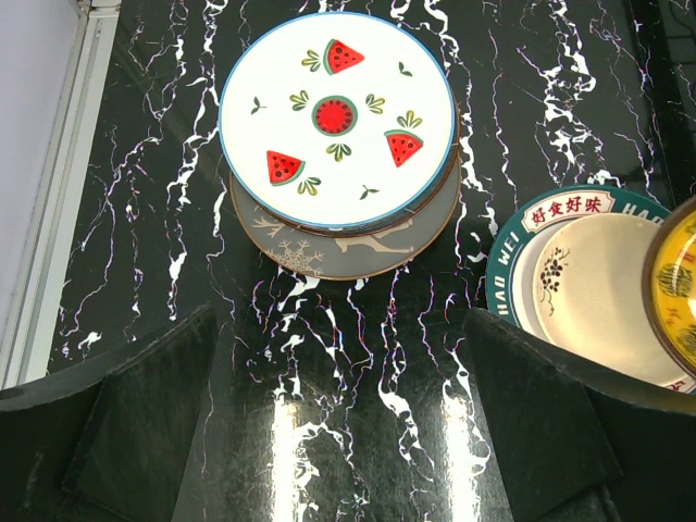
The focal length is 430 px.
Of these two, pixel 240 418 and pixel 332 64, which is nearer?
pixel 240 418

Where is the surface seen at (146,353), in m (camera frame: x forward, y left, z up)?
(0.098, 0.047, -0.021)

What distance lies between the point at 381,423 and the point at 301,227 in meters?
0.180

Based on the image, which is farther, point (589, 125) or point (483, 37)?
point (483, 37)

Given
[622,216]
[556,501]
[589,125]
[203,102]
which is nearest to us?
[556,501]

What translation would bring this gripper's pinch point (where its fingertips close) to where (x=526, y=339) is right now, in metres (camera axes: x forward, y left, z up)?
(-0.039, -0.048, 0.000)

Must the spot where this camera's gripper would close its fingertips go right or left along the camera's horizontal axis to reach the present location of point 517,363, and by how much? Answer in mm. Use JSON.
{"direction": "right", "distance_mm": 44}

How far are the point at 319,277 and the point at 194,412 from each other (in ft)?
0.800

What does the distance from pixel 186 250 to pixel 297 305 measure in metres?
0.123

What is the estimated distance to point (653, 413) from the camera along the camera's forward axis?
0.061m

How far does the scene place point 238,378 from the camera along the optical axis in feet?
1.225

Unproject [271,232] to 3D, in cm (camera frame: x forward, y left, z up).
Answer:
(38.2, 7.0, 3.0)

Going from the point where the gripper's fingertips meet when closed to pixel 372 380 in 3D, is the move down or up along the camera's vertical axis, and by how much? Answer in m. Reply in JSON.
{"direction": "down", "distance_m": 0.080}

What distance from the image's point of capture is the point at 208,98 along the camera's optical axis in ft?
1.513

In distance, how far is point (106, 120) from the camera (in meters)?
0.461

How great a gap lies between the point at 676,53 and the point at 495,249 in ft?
1.032

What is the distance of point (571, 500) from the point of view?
82 mm

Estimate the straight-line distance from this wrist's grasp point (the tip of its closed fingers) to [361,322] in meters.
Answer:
0.236

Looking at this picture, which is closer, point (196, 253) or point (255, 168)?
point (255, 168)

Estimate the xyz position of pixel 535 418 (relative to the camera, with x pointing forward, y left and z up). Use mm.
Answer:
(97, -43, -35)

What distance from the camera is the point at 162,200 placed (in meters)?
0.428

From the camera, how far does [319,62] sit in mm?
391

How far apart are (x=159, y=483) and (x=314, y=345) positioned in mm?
276

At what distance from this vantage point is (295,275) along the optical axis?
15.66 inches

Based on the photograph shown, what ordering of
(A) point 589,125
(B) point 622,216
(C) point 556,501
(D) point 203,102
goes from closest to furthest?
1. (C) point 556,501
2. (B) point 622,216
3. (A) point 589,125
4. (D) point 203,102

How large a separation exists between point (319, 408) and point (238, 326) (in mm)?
103

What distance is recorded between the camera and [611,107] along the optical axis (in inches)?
17.05
